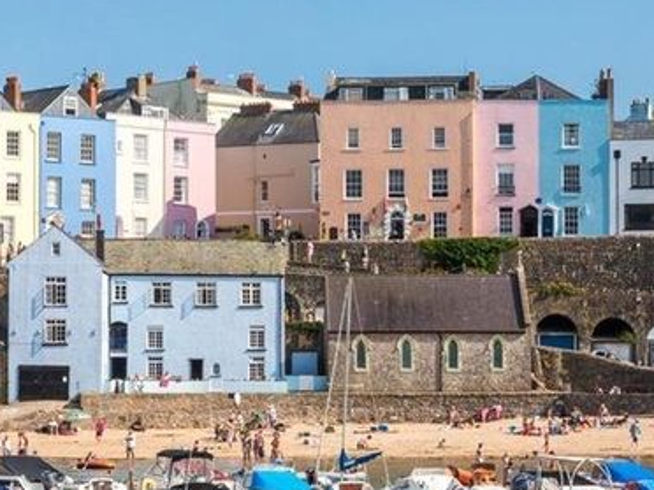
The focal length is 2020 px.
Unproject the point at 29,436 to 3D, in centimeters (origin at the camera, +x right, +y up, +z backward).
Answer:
(-1026, -660, -6938)

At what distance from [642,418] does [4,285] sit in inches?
999

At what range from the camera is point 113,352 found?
248ft

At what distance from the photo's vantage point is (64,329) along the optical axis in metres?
74.9

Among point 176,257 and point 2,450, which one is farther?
point 176,257

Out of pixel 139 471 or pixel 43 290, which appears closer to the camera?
pixel 139 471

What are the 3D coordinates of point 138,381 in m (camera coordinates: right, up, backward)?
(-7.00, -5.08, -74.79)

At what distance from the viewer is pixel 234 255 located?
77001 mm

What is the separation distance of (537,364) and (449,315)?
13.1 feet

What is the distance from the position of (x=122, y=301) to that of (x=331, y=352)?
8.07 meters

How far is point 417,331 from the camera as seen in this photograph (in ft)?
248

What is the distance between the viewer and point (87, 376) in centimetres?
7481

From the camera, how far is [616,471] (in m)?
52.7

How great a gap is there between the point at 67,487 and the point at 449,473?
10.7 meters

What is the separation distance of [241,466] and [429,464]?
6538mm

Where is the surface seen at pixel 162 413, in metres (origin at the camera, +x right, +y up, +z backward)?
(-5.92, -6.08, -72.68)

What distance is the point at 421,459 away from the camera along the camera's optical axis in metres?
66.2

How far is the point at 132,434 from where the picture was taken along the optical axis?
2696 inches

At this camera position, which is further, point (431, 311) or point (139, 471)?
point (431, 311)

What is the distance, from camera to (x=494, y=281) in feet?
255

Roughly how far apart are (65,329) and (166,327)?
3.80 metres
